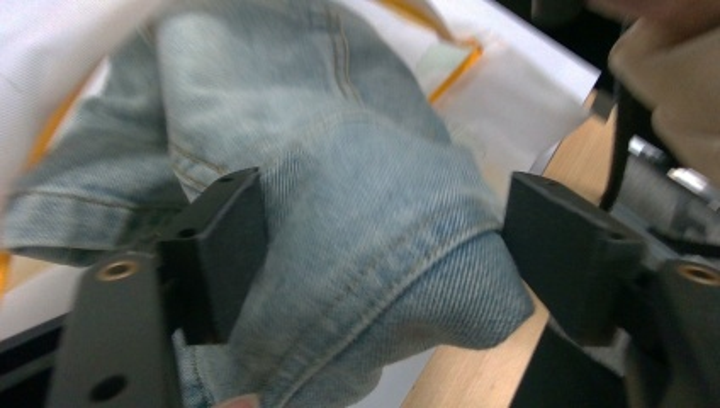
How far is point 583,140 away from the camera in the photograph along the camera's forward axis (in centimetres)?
34.7

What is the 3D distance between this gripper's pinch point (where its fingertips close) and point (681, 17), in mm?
157

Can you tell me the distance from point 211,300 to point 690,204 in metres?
1.880

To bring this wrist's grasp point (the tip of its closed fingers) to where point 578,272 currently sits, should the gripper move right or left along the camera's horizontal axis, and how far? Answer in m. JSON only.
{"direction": "right", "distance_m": 0.041}

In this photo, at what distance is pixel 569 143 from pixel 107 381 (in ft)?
1.245

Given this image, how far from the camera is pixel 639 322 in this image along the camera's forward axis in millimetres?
67

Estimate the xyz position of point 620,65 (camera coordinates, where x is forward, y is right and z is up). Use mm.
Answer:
(190, 136, 72)

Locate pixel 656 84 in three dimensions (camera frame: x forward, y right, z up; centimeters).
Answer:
(17.9, 14.5, 5.9)

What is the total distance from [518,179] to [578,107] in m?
0.193

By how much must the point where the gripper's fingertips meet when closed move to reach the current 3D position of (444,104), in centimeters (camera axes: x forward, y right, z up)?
(16.6, 5.8, 6.9)

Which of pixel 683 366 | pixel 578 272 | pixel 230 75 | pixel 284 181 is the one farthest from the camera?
pixel 230 75

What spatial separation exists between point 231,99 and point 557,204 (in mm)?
107

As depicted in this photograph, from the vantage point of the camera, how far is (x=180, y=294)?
70mm

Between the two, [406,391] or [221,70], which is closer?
[221,70]

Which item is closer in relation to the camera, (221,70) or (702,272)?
(702,272)

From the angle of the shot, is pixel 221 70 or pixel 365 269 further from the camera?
pixel 221 70

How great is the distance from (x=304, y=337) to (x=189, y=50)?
0.113m

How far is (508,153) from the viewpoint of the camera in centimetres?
26.4

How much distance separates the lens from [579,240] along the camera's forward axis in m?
0.078

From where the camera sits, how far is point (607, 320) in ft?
0.242

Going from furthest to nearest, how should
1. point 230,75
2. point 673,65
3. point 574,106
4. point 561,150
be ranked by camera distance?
point 561,150
point 574,106
point 673,65
point 230,75

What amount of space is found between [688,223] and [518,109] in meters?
1.560

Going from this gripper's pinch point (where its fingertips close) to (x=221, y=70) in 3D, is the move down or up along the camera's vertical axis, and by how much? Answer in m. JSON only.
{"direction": "up", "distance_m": 0.044}

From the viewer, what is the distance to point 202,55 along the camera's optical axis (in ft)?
0.444

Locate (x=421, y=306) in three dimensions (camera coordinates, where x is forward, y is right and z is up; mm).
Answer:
(83, 14, -23)

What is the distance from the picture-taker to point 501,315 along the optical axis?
0.085 meters

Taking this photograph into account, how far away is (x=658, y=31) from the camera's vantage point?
0.541 ft
